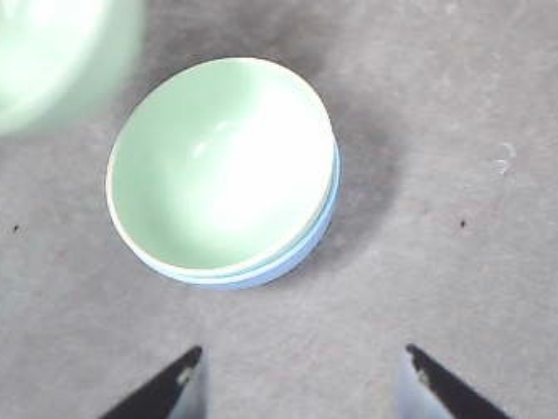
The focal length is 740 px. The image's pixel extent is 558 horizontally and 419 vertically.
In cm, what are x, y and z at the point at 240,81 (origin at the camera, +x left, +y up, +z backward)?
(2.4, 7.8, -45.6)

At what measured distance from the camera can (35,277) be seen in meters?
0.496

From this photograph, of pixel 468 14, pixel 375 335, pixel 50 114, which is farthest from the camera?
pixel 468 14

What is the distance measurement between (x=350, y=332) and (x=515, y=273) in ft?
0.331

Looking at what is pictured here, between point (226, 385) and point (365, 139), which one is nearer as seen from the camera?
point (226, 385)

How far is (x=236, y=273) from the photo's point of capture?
39.7 cm

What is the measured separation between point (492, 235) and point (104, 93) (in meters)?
0.235

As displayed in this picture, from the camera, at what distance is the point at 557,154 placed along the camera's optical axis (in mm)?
447

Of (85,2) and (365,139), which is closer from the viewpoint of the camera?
(85,2)

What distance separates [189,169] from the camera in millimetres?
482

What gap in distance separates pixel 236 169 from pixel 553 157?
199 millimetres

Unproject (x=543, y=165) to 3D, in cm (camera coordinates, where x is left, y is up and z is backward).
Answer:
(-16.0, 2.7, -44.6)

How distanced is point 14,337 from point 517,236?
318 mm

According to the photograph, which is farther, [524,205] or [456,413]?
[524,205]

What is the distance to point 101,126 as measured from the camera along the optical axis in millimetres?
542

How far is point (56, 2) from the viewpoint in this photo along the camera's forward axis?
0.456 meters

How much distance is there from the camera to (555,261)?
41.9cm

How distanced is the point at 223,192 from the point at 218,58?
11.8cm

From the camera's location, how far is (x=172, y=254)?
432mm

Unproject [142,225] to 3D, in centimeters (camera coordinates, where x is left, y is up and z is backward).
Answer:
(8.0, -0.9, -44.1)

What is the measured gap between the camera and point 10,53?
0.452 metres

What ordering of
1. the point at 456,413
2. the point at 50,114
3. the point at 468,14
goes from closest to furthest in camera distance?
the point at 456,413 → the point at 50,114 → the point at 468,14

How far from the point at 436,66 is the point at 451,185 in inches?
3.58
